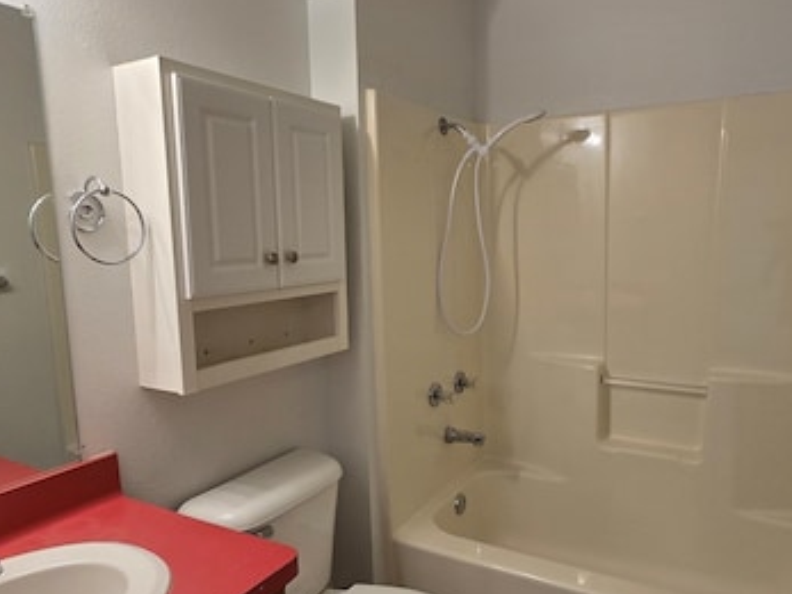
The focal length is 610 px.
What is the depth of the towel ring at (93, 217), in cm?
128.5
